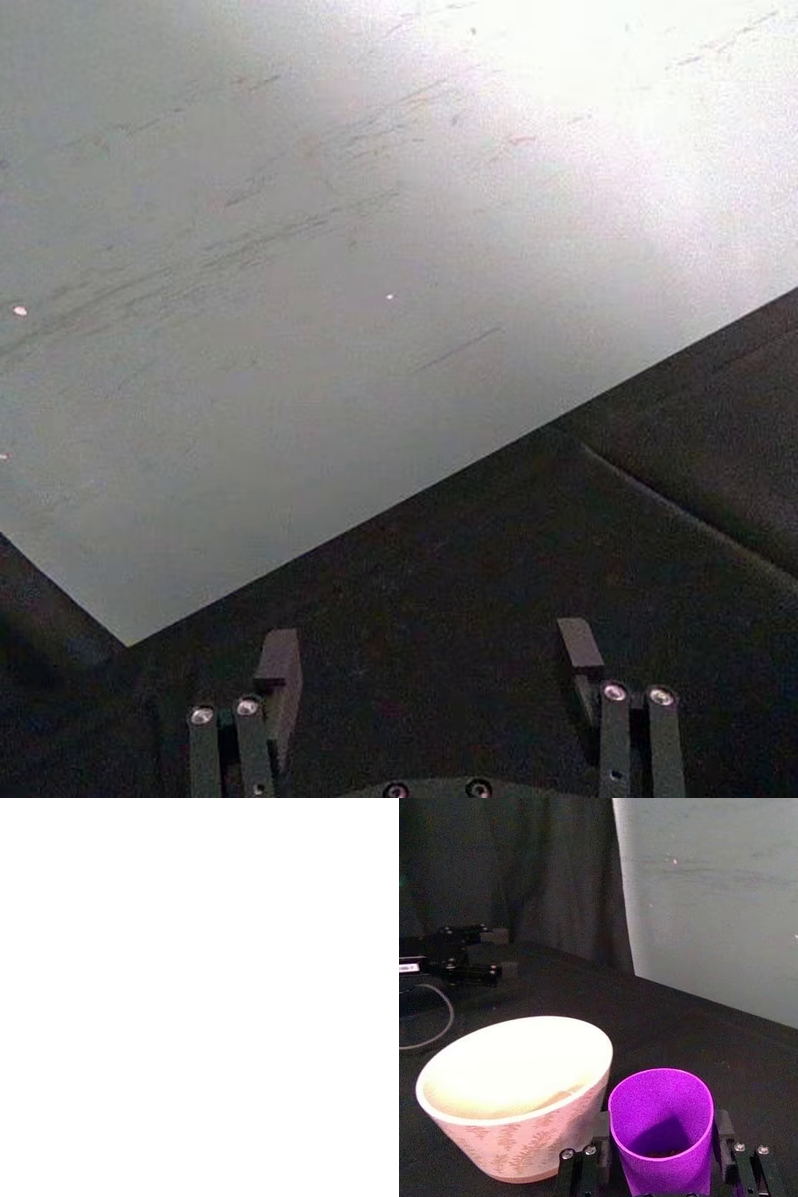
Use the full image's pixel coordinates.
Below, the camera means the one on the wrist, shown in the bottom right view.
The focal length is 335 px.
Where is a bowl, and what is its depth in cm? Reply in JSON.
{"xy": [513, 1145], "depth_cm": 19.4}
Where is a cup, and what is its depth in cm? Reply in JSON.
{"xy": [660, 1123], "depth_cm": 17.9}
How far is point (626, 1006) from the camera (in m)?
0.493
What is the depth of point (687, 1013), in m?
0.461
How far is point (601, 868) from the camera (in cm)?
87.5
